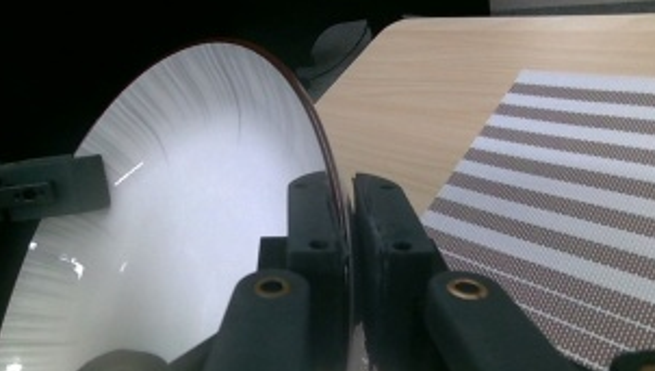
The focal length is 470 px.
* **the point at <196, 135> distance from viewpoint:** 18cm
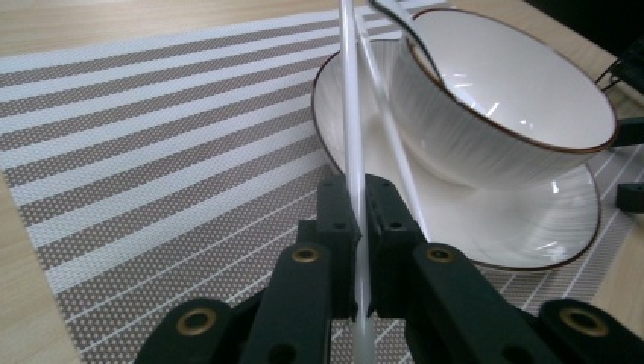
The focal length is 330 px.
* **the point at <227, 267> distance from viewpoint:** 15cm
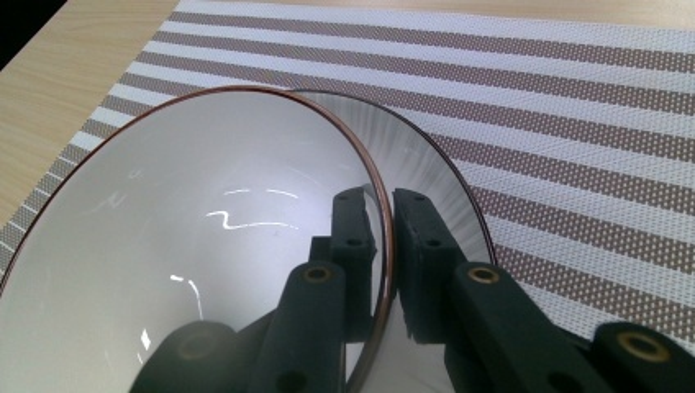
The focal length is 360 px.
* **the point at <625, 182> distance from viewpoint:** 14cm
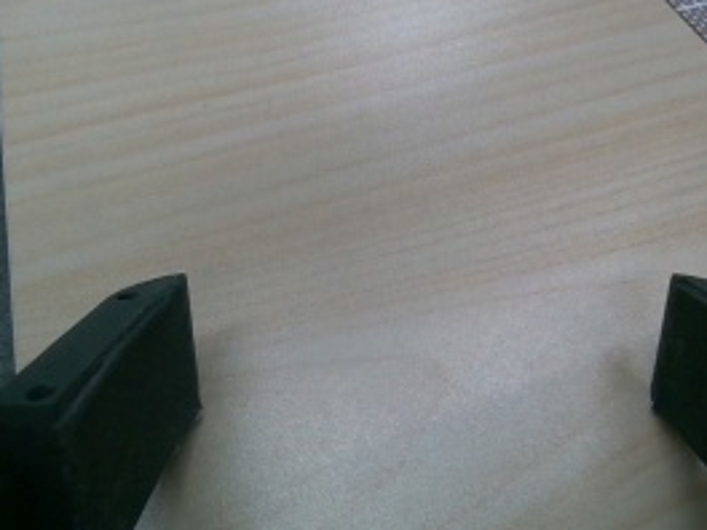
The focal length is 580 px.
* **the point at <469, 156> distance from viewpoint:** 13cm
